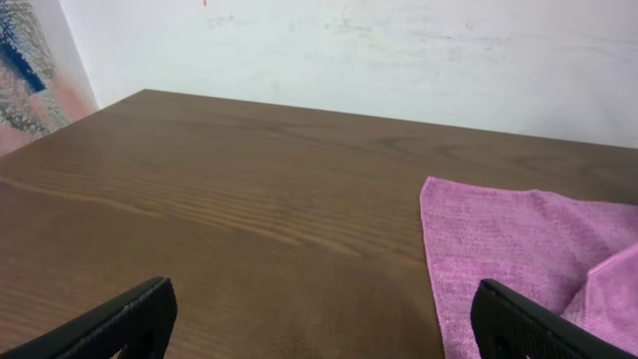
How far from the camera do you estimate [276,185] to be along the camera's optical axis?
0.421 metres

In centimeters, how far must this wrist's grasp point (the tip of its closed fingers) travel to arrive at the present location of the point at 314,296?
20.0

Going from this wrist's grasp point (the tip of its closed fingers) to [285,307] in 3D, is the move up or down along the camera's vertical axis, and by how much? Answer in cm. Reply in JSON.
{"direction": "down", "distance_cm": 7.4}

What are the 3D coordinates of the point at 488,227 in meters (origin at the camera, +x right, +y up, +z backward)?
(0.188, -0.053, -0.362)

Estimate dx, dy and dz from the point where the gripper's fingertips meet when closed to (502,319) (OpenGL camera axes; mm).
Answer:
(46, -1, 16)

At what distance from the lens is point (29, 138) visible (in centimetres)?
70.8

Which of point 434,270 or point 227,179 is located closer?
point 434,270

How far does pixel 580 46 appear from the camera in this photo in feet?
1.649

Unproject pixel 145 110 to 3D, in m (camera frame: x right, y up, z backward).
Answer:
(-0.337, 0.134, -0.615)

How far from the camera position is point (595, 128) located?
1.811 ft

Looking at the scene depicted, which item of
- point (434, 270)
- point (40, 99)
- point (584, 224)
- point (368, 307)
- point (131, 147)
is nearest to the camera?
point (368, 307)

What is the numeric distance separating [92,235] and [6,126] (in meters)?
0.547

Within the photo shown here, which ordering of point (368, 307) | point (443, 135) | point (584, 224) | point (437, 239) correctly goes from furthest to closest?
point (443, 135), point (584, 224), point (437, 239), point (368, 307)

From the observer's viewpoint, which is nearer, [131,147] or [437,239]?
[437,239]

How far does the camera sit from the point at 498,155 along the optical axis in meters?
0.506

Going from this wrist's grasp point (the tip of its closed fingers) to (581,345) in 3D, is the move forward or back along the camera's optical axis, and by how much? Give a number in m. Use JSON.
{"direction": "back", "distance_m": 0.037}

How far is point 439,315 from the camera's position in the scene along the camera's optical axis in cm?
26.9

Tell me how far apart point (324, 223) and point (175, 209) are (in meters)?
0.174

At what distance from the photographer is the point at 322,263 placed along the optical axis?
31.4 centimetres

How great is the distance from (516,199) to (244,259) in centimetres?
33.8

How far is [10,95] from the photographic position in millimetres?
659

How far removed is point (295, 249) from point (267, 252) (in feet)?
0.092

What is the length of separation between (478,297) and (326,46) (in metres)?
0.590

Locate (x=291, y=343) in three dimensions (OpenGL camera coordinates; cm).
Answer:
(-2.3, -12.6, -24.8)

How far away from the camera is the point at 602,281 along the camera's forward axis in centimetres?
30.2

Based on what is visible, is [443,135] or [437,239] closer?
[437,239]

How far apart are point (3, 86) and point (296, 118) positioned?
1.966 ft
